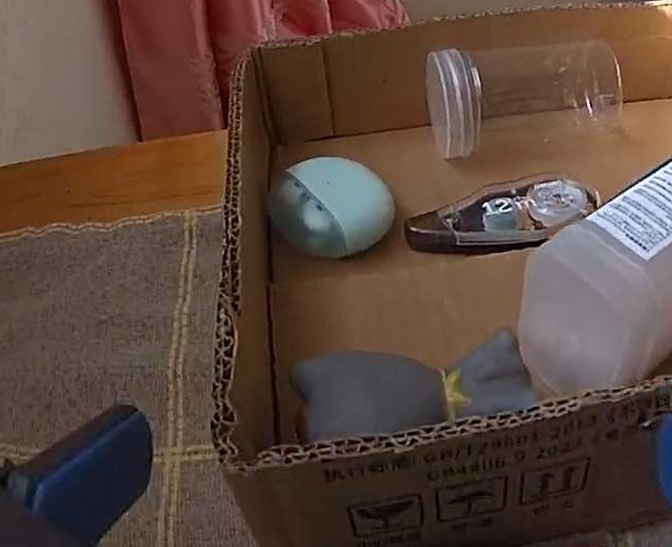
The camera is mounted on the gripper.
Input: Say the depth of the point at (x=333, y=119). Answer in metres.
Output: 0.409 m
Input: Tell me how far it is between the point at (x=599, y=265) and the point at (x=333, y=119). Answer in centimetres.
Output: 21.4 cm
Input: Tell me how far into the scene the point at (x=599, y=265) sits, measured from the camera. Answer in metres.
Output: 0.227 m
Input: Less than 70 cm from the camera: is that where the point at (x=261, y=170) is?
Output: yep
